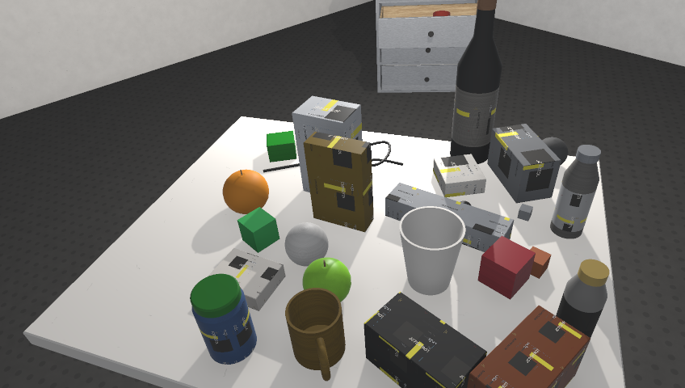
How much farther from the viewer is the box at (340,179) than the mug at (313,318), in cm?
11 centimetres.

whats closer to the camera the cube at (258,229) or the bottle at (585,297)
The bottle.

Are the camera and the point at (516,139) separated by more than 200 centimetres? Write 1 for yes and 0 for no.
0

